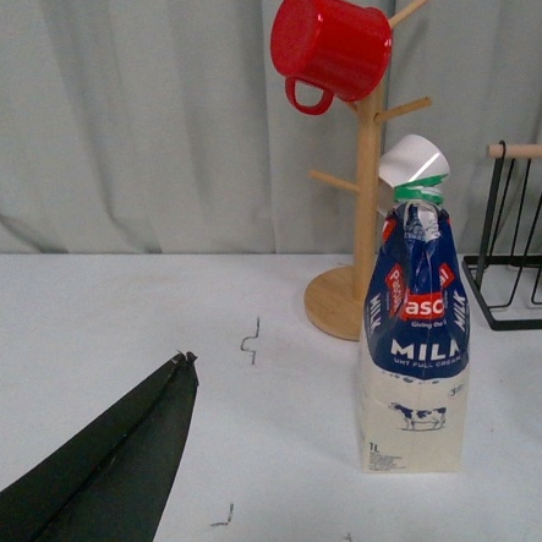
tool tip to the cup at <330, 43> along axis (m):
0.30
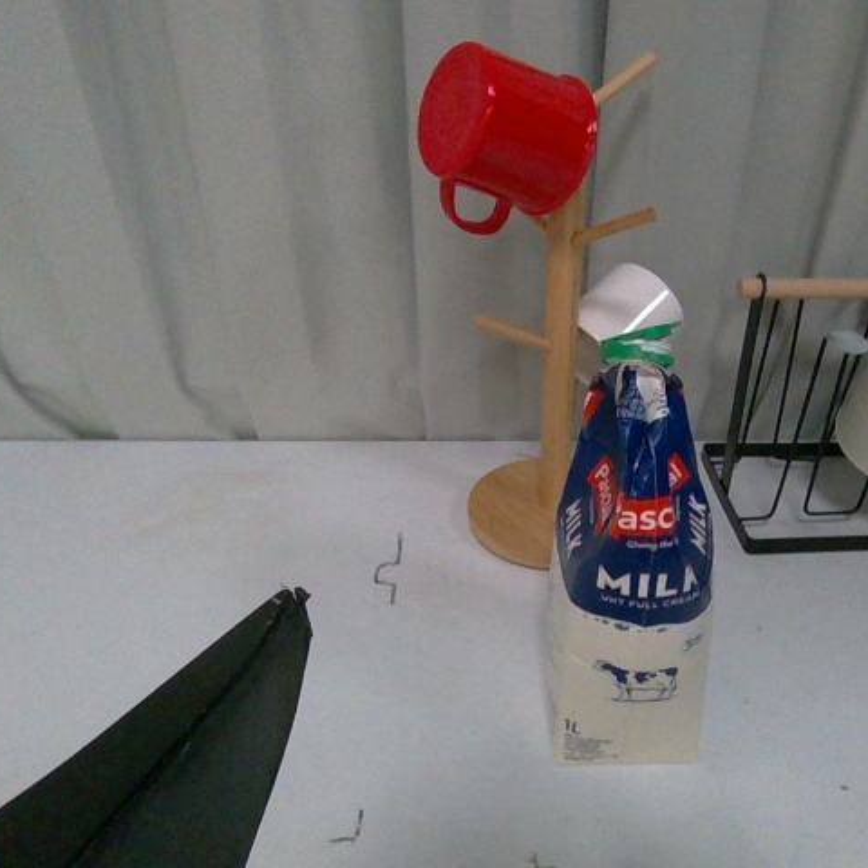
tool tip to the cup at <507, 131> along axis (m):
0.30
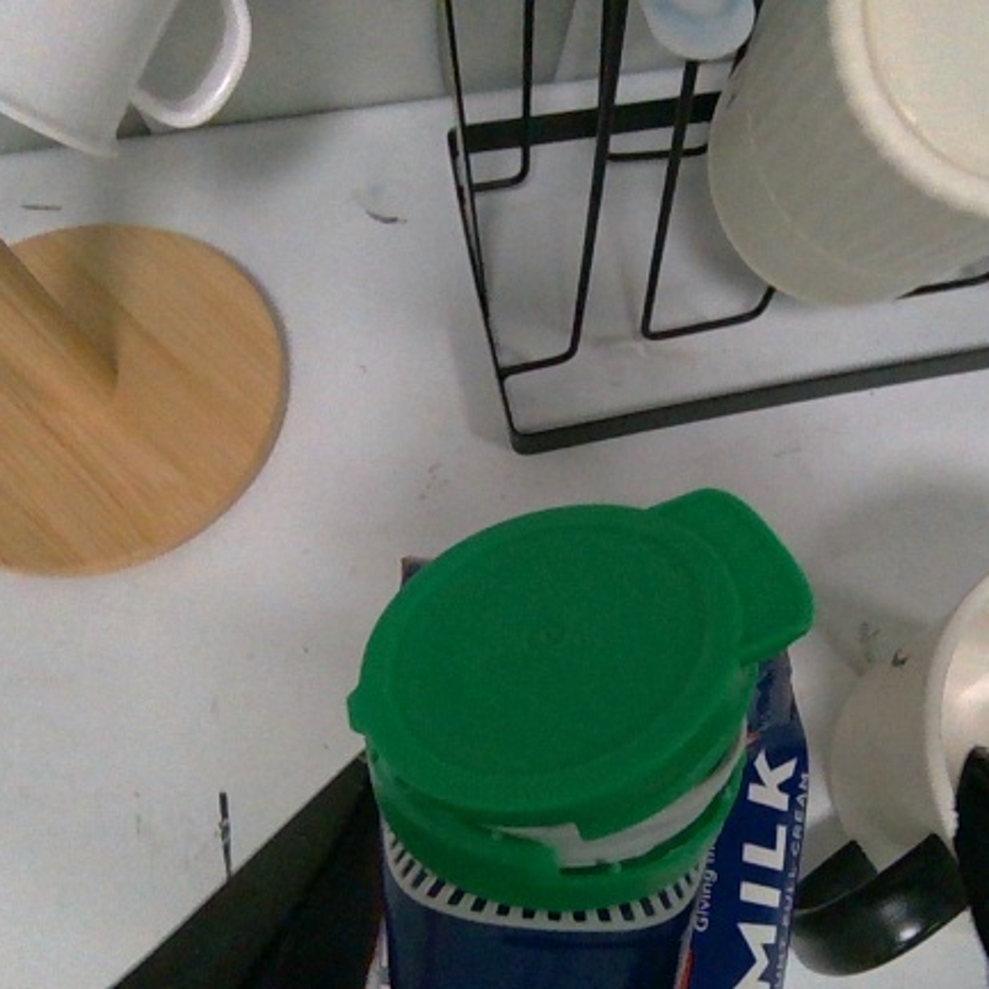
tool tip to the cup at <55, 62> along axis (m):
0.14
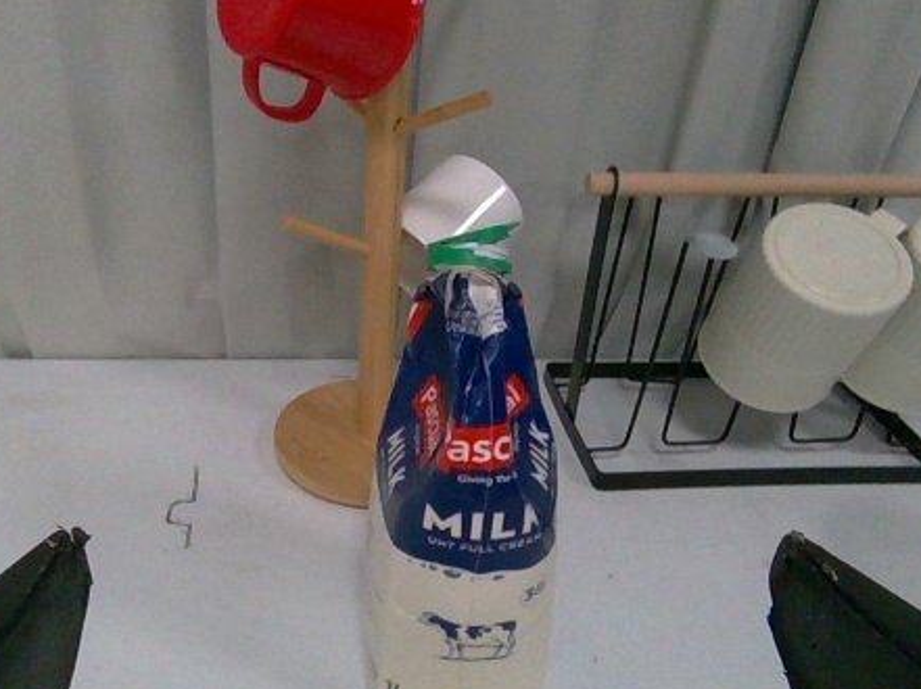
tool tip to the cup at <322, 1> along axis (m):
0.30
